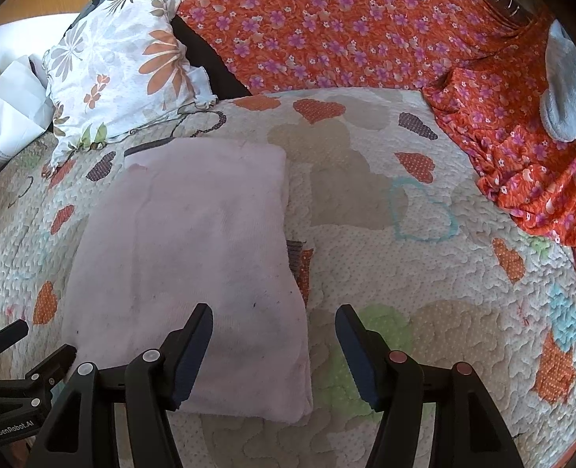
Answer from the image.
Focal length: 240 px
What's the camera depth reading for the heart-patterned quilted bedspread located at column 455, row 296, in meters?
Answer:
0.174m
What distance is there between the heart-patterned quilted bedspread located at column 455, row 296 and the folded pale pink cloth located at column 199, row 249, in meters?
Answer:
0.216m
Between the spot at column 306, row 197 and the folded pale pink cloth located at column 199, row 249, which is nearer the lens?
Answer:
the folded pale pink cloth located at column 199, row 249
Which one is closer to the lens, the spot at column 289, row 83 or the spot at column 132, row 230, in this image?
Answer:
the spot at column 132, row 230
Which one is farther, camera-wise: the spot at column 207, row 78 or the spot at column 352, row 270?
Answer:
the spot at column 207, row 78
Depth to the spot at column 422, row 312, please. In meters, please.
Answer:
0.169m
How far off is the spot at column 306, row 228 from whoever took this picture, in meters?
Answer:
0.226m
The spot at column 422, row 312 from the spot at column 306, row 197, distance, in meters?
Answer:
0.158m
